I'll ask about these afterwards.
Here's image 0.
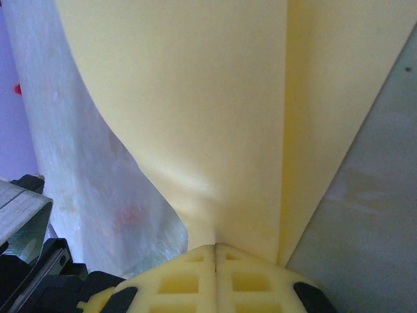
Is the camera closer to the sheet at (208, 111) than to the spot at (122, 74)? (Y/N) Y
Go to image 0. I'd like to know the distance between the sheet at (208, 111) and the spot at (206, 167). Around 0.020 m
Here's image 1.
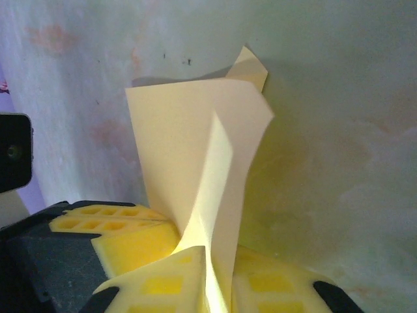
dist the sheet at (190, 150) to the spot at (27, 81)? Around 0.363 m
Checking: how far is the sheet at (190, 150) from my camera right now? Around 0.108 m
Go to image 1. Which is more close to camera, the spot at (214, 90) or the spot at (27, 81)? The spot at (214, 90)
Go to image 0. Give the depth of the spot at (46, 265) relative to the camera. Around 0.142 m
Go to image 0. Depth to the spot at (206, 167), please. Around 0.090 m
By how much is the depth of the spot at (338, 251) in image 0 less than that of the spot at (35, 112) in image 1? 0.306 m
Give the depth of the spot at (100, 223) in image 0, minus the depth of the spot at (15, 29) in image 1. -0.097 m
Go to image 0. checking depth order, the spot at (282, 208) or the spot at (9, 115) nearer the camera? The spot at (282, 208)
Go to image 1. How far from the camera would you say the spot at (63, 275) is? Around 0.115 m
